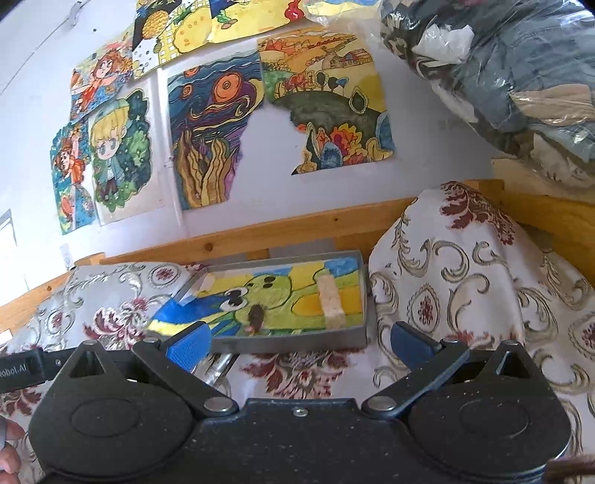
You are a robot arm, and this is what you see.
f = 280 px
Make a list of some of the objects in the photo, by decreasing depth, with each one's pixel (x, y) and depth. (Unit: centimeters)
colorful drawing: [126, 185], 64.2 cm
colorful drawing: [211, 105], 57.2 cm
colorful drawing: [329, 83], 53.3 cm
colorful drawing: [285, 299], 48.4 cm
floral patterned fabric: [113, 306], 44.0 cm
gray shallow box: [354, 336], 32.5 cm
silver metal object: [379, 403], 5.6 cm
silver metal object: [218, 404], 5.5 cm
silver metal object: [298, 412], 5.5 cm

